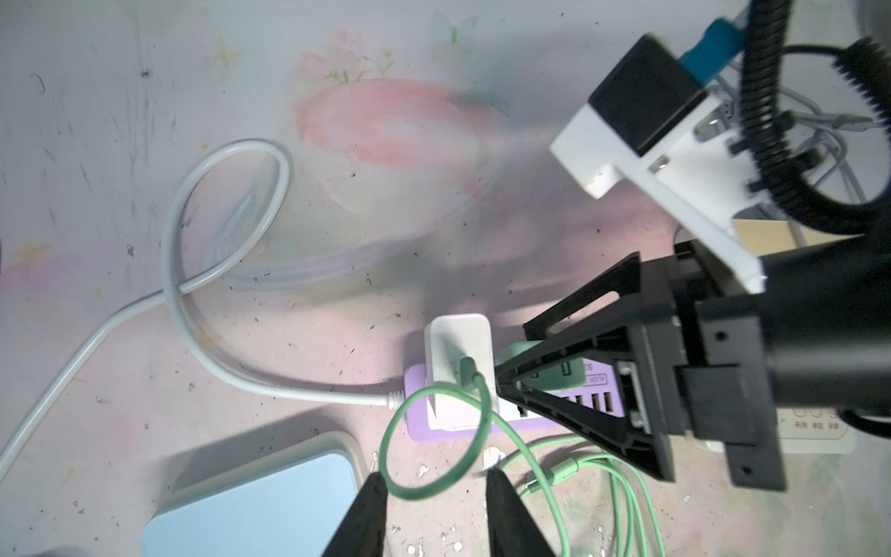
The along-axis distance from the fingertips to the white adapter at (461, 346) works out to 7.9 cm.
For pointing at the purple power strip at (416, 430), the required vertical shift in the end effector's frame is down.
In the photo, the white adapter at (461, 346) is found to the right of the gripper.
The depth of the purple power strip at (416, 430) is 20.9 cm.
